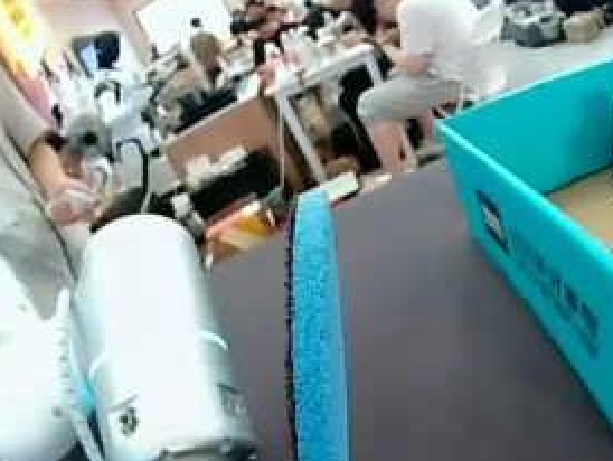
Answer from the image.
### Depth to the surface at (439,151), please. In meters, please. Just the number.
2.5

### Order the surface at (580,289) and the surface at (493,374) by distance to the camera: which is closest?
surface at (580,289)

### Compute the depth of the surface at (540,119) in camera coordinates. In meters, please. Just the number.
0.5

